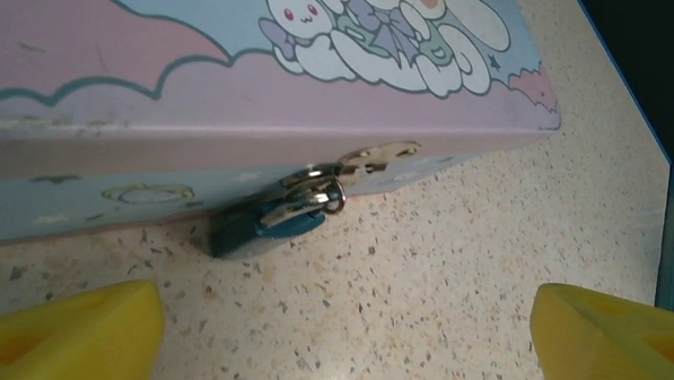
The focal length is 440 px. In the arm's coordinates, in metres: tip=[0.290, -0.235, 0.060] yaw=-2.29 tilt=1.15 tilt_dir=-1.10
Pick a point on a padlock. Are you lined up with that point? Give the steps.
Padlock: pixel (274, 219)
Where the gripper would land if lowered vertically: (235, 330)
Error right in the picture ≈ -0.008 m (measured parallel to the ground, though from here the point appears right of the landing spot)
Error up in the picture ≈ 0.022 m
Picture right, in the arm's axes = (cos(yaw), sin(yaw)) = (cos(-2.29), sin(-2.29)) = (-0.659, -0.752)
Picture up, in the arm's axes = (-sin(yaw), cos(yaw)) = (0.752, -0.659)
Move = error right × picture right + error up × picture up = -0.008 × (-0.659, -0.752) + 0.022 × (0.752, -0.659) = (0.022, -0.008) m
New position = tip + move = (0.290, -0.235) + (0.022, -0.008) = (0.312, -0.243) m
Length of the move = √(0.022² + (-0.008)²) = 0.023 m
Lined up (within 0.02 m)? 0.023 ≥ 0.02, so no
